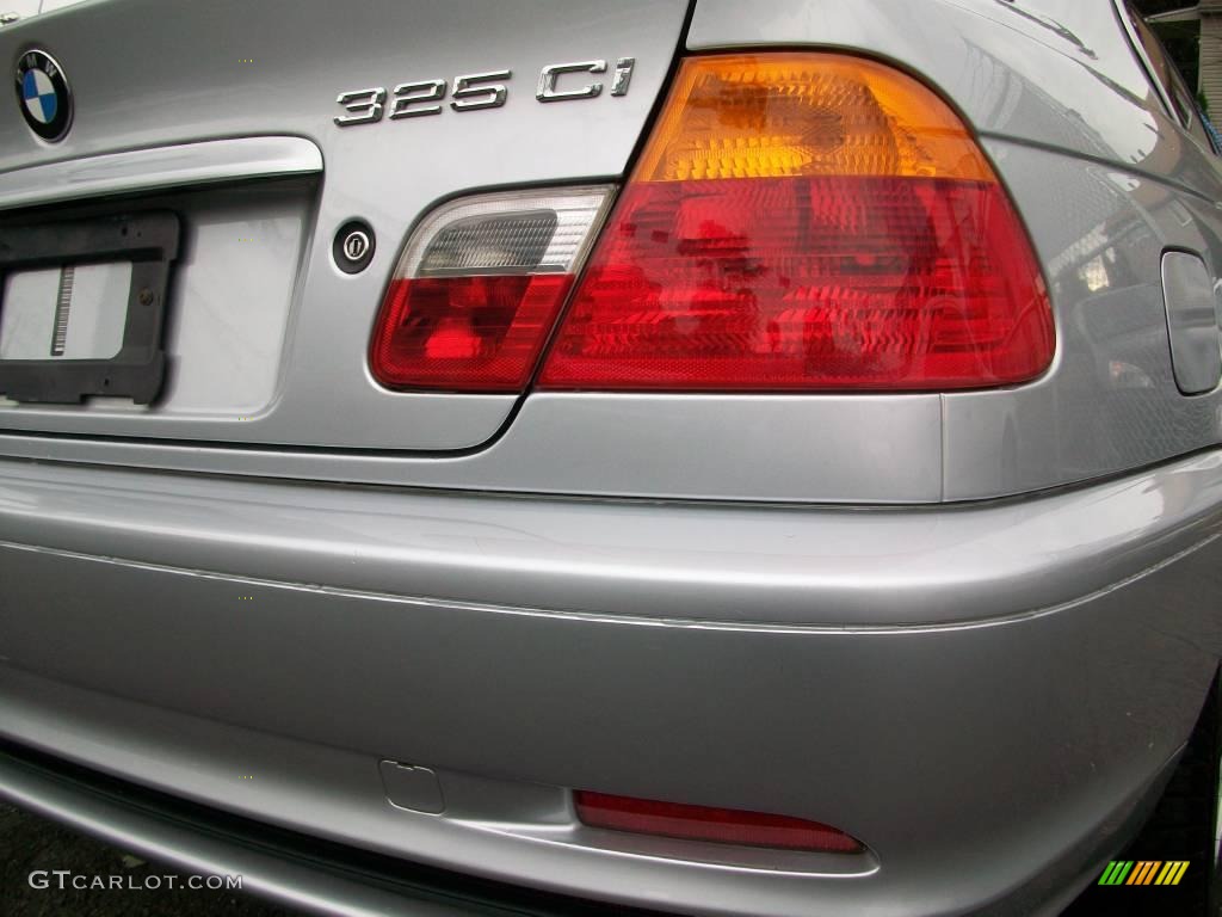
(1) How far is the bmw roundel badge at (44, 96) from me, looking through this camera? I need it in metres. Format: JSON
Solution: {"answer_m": 1.196}
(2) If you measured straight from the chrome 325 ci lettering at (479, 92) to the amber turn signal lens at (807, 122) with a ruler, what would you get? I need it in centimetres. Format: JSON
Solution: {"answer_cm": 22.0}
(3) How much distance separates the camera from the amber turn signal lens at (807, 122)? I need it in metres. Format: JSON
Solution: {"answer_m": 0.921}
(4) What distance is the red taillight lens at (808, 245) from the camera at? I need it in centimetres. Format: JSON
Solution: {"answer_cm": 91.8}
